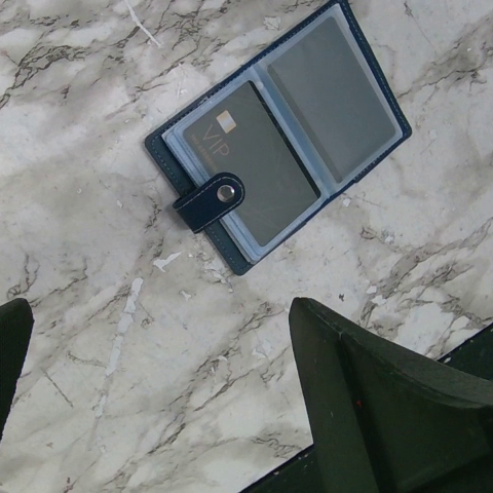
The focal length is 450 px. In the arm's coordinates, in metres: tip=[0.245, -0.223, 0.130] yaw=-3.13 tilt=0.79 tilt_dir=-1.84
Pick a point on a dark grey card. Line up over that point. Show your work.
Dark grey card: at (236, 139)
Spot straight below the gripper: (112, 258)
Gap right in the picture ≈ 0.072 m
Gap up in the picture ≈ 0.069 m
Picture right, in the arm's axes = (cos(yaw), sin(yaw)) = (cos(-3.13), sin(-3.13)) = (-1.000, -0.012)
Picture up, in the arm's axes = (-sin(yaw), cos(yaw)) = (0.012, -1.000)
Move = gap right * picture right + gap up * picture up = 0.072 * (-1.000, -0.012) + 0.069 * (0.012, -1.000) = (-0.071, -0.070) m
Target = tip + move = (0.245, -0.223) + (-0.071, -0.070) = (0.174, -0.293) m
Distance to move = sqrt((-0.071)^2 + (-0.070)^2) = 0.100 m
Lined up already (within 0.02 m)? 0.100 >= 0.02, so no
